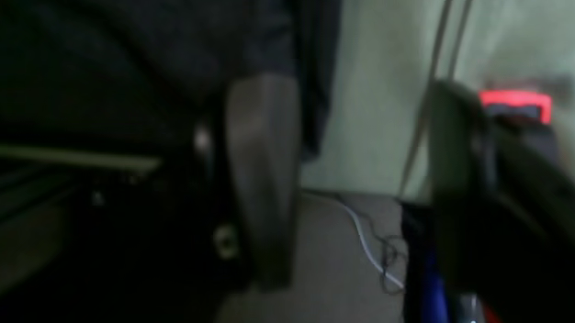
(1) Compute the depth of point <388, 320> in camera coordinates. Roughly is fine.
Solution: I'd estimate 98 centimeters.
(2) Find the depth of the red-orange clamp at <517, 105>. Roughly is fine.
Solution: It's about 17 centimeters away.
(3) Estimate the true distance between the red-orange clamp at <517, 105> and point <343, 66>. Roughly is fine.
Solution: Estimated: 6 centimeters.
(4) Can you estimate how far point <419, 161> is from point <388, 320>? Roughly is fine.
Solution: 87 centimeters
